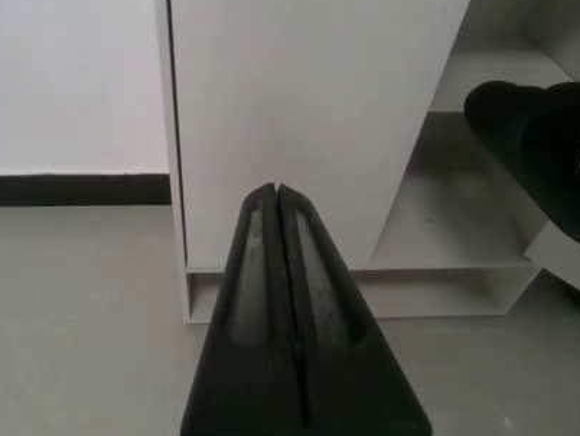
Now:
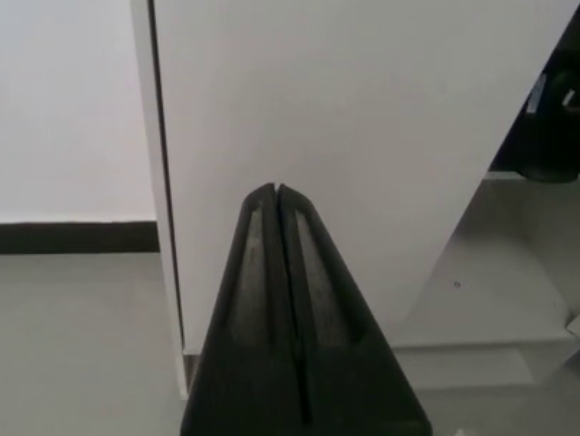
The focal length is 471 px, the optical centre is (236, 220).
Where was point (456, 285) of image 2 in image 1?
[427, 220]
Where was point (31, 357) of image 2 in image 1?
[51, 291]
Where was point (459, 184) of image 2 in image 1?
[414, 101]
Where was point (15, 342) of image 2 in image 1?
[37, 279]
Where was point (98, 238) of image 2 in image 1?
[110, 190]
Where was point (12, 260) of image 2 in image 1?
[31, 211]
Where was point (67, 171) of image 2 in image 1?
[83, 124]
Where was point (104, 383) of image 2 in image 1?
[118, 312]
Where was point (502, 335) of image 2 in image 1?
[466, 260]
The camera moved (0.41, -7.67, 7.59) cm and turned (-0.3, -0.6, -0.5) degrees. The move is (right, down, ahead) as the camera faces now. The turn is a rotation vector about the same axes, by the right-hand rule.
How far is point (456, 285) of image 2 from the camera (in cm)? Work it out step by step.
In image 1: (427, 220)
Lens distortion: small
Without the rotation = (427, 220) rotated by (0.3, 0.6, 0.5) degrees = (433, 219)
Shift in y = 219 - 285 = -66 px
Pixels from centre = 219 - 220 = -1 px
Depth = (focal length * move down - pixels from centre * move ahead) / shift = (471 * (-7.67) - (-1) * 7.59) / (-66) = (-3612.57 - (-7.59)) / (-66) = -3604.98 / (-66) = 54.6 cm
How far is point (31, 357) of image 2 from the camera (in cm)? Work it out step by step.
In image 1: (51, 291)
Lens distortion: small
Without the rotation = (51, 291) rotated by (0.3, 0.6, 0.5) degrees = (56, 287)
Shift in y = 287 - 357 = -70 px
Pixels from centre = 287 - 220 = 67 px
Depth = (focal length * move down - pixels from centre * move ahead) / shift = (471 * (-7.67) - 67 * 7.59) / (-70) = (-3612.57 - 508.53) / (-70) = -4121.1 / (-70) = 58.9 cm
